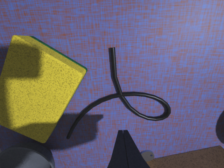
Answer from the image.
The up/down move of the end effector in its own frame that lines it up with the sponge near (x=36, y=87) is 45 mm up.
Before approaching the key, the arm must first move 47 mm right and 85 mm down.
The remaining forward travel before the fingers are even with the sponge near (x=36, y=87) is 17 mm.
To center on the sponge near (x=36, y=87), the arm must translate left.
